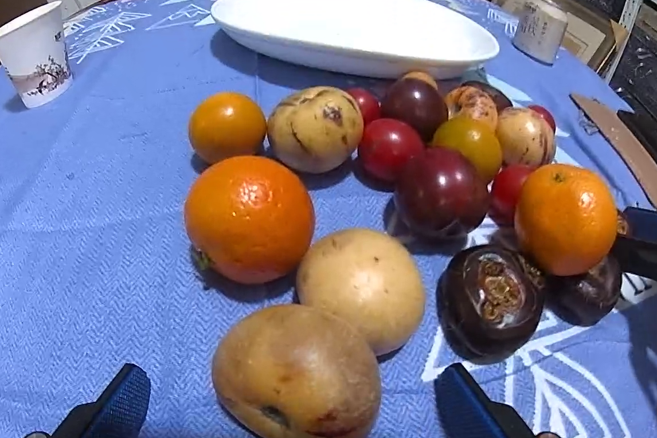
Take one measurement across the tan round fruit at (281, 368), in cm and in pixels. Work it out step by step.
Real size ≈ 4.3 cm
Endpoints: (222, 339), (376, 416)
Size in pixels = √((376 - 222)² + (416 - 339)²) = 172 px
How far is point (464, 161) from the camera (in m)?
0.126
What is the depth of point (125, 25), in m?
0.332
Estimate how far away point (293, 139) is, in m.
0.143
